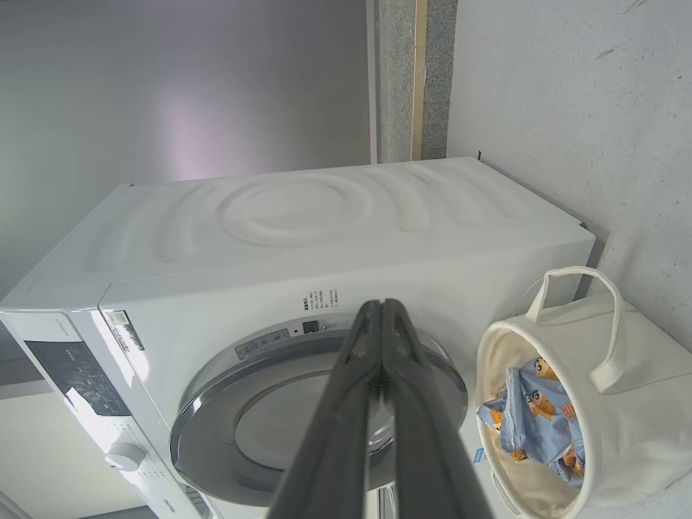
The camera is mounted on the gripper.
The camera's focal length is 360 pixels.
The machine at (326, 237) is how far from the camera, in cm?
Its depth is about 52 cm.

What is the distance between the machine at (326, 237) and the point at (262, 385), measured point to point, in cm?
Roughly 22 cm in a straight line.

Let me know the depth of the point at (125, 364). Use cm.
The depth is 48 cm.

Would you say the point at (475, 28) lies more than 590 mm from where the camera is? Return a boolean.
True

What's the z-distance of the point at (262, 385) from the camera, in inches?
Estimated at 19 in.

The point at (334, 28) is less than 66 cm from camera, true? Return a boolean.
False

